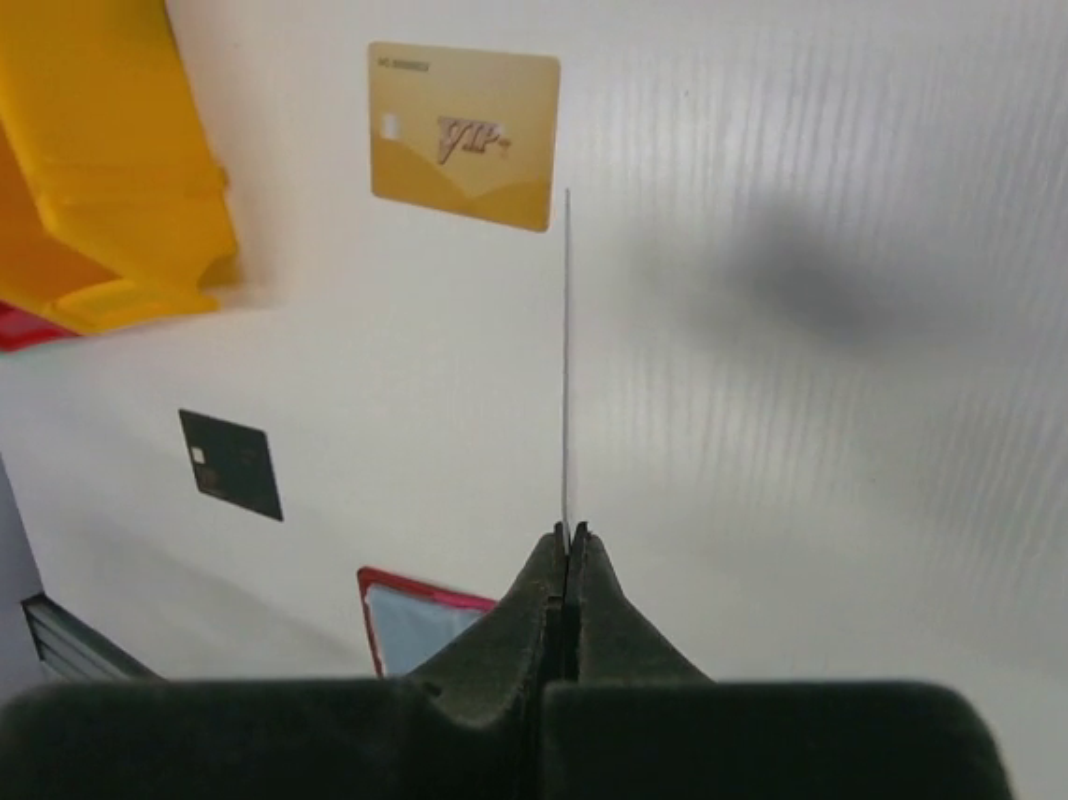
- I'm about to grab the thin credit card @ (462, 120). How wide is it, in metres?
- 0.053 m.
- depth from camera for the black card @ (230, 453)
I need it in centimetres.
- 40.9 cm.
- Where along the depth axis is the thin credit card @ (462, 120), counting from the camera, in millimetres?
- 252 mm.
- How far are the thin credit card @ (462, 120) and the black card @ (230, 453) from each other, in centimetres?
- 25.2 cm.
